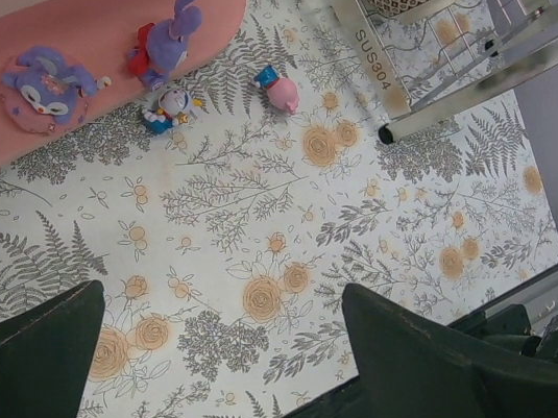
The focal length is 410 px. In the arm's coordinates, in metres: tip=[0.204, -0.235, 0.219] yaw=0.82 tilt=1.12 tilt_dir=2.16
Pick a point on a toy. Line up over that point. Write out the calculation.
Toy: at (282, 89)
Spot straight below the gripper: (116, 306)
Error right in the picture ~ 0.134 m
Error up in the picture ~ 0.206 m
Picture right, in the arm's axes = (cos(yaw), sin(yaw)) = (cos(0.82), sin(0.82)) = (0.682, 0.731)
Picture up, in the arm's axes = (-sin(yaw), cos(yaw)) = (-0.731, 0.682)
Move = error right * picture right + error up * picture up = 0.134 * (0.682, 0.731) + 0.206 * (-0.731, 0.682) = (-0.059, 0.238) m
Goal = tip + move = (0.204, -0.235) + (-0.059, 0.238) = (0.145, 0.003) m
Distance to move = sqrt((-0.059)**2 + 0.238**2) = 0.245 m
Lined up before the move (within 0.02 m)? 0.245 >= 0.02, so no
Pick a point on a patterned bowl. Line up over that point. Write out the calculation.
Patterned bowl: at (414, 5)
Spot straight below the gripper: (116, 306)
Error right in the picture ~ 0.248 m
Error up in the picture ~ 0.293 m
Picture right, in the arm's axes = (cos(yaw), sin(yaw)) = (cos(0.82), sin(0.82)) = (0.682, 0.731)
Picture up, in the arm's axes = (-sin(yaw), cos(yaw)) = (-0.731, 0.682)
Move = error right * picture right + error up * picture up = 0.248 * (0.682, 0.731) + 0.293 * (-0.731, 0.682) = (-0.045, 0.381) m
Goal = tip + move = (0.204, -0.235) + (-0.045, 0.381) = (0.159, 0.146) m
Distance to move = sqrt((-0.045)**2 + 0.381**2) = 0.384 m
Lined up before the move (within 0.02 m)? 0.384 >= 0.02, so no
